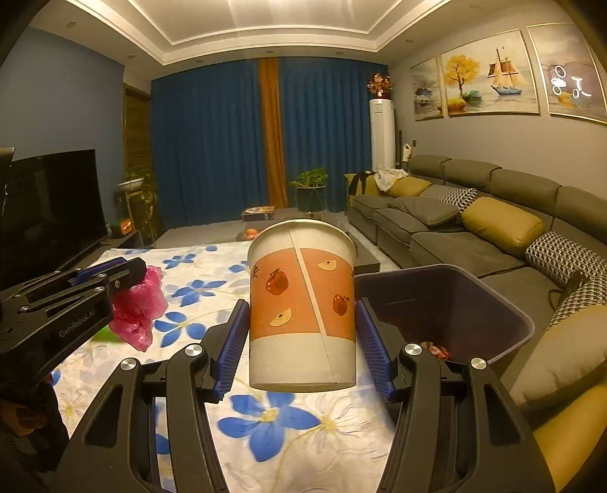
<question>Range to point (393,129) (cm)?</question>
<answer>Point (393,129) is at a depth of 283.1 centimeters.</answer>
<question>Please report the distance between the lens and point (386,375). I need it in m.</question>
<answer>In camera coordinates, point (386,375) has a depth of 0.068 meters.</answer>
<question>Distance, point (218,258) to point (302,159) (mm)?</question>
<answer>Between point (218,258) and point (302,159), the distance is 2917 millimeters.</answer>
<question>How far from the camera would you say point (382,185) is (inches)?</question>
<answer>Relative to the camera, point (382,185) sits at a depth of 98.8 inches.</answer>
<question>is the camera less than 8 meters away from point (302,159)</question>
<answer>Yes.</answer>
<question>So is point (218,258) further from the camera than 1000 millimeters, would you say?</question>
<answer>No.</answer>
